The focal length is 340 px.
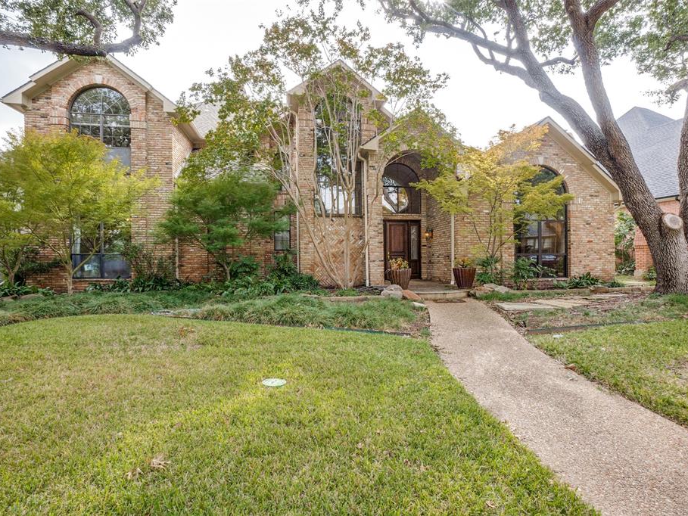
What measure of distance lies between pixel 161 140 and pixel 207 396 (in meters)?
9.77

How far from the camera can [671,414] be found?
2636mm

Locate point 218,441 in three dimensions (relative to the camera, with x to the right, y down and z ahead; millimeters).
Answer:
(-834, 1226, 2343)

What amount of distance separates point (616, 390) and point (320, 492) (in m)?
3.01

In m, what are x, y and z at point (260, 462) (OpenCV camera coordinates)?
(-0.50, 1.24, 2.12)

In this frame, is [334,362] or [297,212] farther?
[297,212]

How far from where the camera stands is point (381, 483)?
1.93 m

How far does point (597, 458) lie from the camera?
7.00 feet

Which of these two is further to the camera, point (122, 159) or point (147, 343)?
point (122, 159)

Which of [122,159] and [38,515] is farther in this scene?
[122,159]

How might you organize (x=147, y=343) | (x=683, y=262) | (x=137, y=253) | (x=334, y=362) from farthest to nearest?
(x=137, y=253), (x=683, y=262), (x=147, y=343), (x=334, y=362)

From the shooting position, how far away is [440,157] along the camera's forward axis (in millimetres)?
9013

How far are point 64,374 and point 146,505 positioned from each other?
2533 mm

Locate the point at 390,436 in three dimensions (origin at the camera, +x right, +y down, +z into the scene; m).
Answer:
(0.33, 1.23, 2.36)

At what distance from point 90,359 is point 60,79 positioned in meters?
10.2

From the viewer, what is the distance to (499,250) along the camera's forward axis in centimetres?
1043

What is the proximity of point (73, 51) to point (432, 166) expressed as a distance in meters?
7.35

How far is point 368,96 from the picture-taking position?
8.52m

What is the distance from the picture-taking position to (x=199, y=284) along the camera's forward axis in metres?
9.52

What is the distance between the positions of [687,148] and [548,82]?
3.27 m

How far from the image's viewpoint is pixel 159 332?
5.16 metres

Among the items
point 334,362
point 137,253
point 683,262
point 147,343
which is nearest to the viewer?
point 334,362

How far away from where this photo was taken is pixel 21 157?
7.58 m
